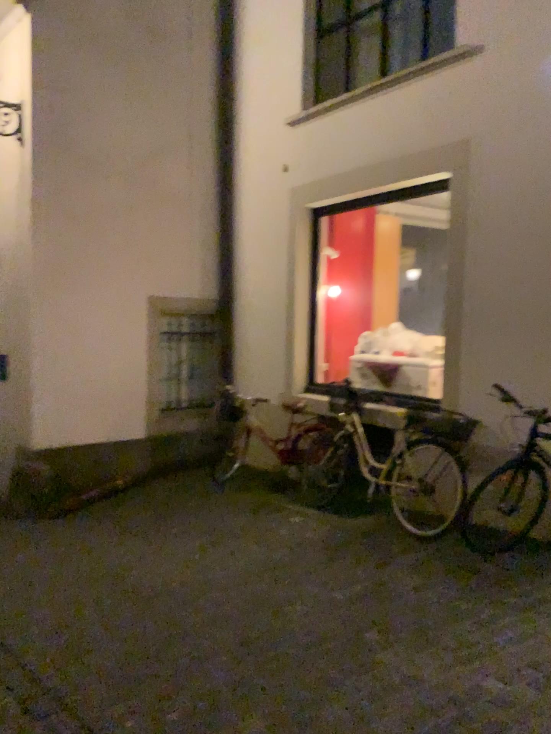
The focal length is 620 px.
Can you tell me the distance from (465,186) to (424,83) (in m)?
0.93

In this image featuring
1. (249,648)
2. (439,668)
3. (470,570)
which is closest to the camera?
(439,668)

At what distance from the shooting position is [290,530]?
15.7ft

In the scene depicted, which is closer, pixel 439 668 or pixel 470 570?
pixel 439 668

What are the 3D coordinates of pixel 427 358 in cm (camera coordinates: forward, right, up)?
(495, 123, 0)

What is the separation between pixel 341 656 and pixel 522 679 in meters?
0.77

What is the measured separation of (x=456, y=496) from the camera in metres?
4.63

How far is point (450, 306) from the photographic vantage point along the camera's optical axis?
4.70m

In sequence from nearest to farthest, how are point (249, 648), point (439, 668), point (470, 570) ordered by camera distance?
point (439, 668) → point (249, 648) → point (470, 570)

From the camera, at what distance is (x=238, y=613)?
3359mm

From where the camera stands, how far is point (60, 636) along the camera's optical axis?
3219 mm

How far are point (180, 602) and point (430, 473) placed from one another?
210 cm

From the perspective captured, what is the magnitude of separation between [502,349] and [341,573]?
6.23ft

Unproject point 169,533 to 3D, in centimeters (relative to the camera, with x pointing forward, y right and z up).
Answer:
(495, -84, -140)

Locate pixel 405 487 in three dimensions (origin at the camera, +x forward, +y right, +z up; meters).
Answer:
(4.77, 1.01, -1.00)

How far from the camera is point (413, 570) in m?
3.83

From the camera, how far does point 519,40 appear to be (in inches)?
165

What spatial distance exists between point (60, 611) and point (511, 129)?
4.25m

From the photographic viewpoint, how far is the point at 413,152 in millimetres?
4883

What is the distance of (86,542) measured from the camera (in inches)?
193

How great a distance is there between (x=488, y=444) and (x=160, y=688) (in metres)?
2.80

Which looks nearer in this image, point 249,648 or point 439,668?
point 439,668
